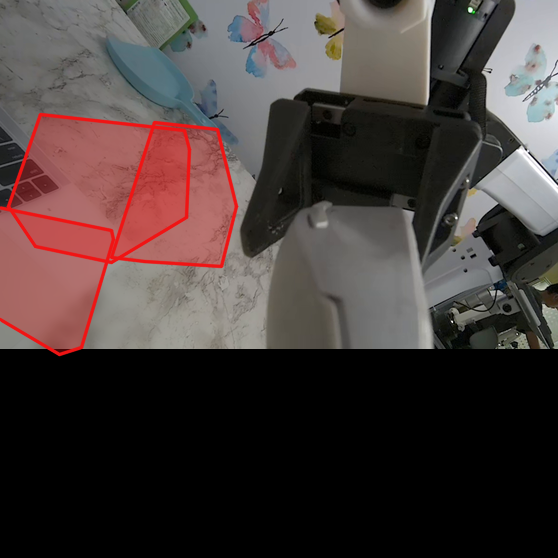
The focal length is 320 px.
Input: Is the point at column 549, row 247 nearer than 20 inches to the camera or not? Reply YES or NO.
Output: YES
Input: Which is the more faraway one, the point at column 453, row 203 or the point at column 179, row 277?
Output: The point at column 179, row 277
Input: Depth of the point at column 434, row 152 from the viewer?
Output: Roughly 5.0 inches
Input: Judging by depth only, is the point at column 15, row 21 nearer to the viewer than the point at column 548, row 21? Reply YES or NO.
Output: YES
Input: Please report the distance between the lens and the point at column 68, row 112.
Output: Roughly 17.7 inches
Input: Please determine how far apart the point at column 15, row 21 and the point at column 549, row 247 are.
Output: Roughly 27.8 inches
